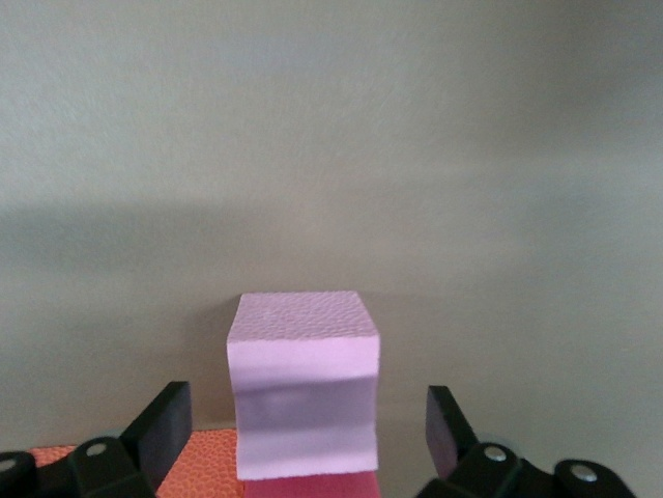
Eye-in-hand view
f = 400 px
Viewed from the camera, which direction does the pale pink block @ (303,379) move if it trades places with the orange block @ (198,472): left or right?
left
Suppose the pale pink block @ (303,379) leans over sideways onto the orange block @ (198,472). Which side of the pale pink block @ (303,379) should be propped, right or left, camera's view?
left
